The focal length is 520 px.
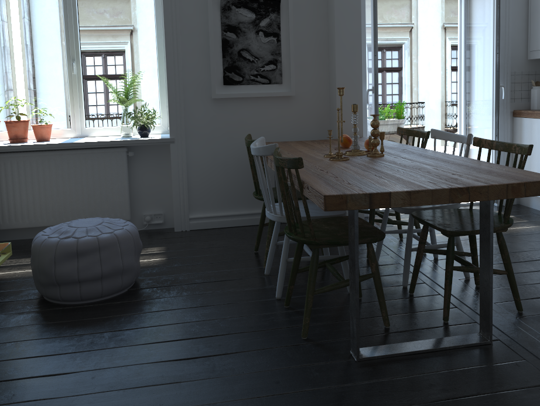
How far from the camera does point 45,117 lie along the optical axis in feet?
14.5

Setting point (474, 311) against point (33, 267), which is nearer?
point (474, 311)

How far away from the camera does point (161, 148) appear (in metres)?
4.26

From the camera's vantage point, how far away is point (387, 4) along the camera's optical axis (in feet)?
41.0

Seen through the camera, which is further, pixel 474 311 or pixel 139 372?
pixel 474 311

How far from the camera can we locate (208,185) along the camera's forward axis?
428 cm

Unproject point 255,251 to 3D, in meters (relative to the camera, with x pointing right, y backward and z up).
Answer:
(-0.10, -3.67, -0.33)

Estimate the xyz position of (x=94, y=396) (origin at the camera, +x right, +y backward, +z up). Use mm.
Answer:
(-653, -2023, -713)

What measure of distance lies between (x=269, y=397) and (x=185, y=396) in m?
0.31

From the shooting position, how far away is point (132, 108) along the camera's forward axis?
4515 mm

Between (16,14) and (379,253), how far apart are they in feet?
11.5

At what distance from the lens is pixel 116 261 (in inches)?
114

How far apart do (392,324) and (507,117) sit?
2.95 m

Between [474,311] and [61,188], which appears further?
[61,188]

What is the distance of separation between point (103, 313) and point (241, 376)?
100 cm

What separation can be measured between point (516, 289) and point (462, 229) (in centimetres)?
44

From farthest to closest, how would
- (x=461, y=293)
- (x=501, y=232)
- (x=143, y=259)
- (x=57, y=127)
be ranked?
(x=57, y=127)
(x=143, y=259)
(x=461, y=293)
(x=501, y=232)

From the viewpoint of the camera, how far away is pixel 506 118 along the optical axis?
4588 millimetres

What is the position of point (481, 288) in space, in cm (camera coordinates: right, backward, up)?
(93, -229, -37)

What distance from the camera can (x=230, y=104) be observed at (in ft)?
13.7

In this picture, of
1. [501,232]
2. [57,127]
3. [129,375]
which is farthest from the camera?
[57,127]

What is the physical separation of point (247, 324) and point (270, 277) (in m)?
0.62

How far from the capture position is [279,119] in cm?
427
